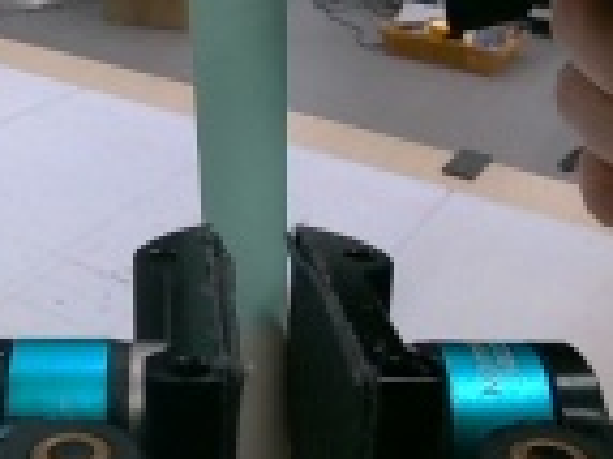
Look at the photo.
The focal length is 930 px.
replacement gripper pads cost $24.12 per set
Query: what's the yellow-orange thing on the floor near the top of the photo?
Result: a tray or bin with stuff in it
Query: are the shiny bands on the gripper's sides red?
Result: no, they're bright blue
Query: Which has the larger distance to the camera, the spot at (x=242, y=27) or the spot at pixel (x=503, y=152)?
Result: The spot at pixel (x=503, y=152).
Query: Compute the depth of the spot at pixel (x=122, y=53) in camera coordinates.
Result: Approx. 2.7 m.
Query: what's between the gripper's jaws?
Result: a pale green, pole-like object
Query: Given the spot at pixel (x=122, y=152) and the spot at pixel (x=280, y=6), return the one farther from the camera.
Result: The spot at pixel (x=122, y=152).
Query: How far is the spot at pixel (x=336, y=87) from where the picture was taken?
Result: Approx. 2.7 m.
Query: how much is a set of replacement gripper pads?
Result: $24.12
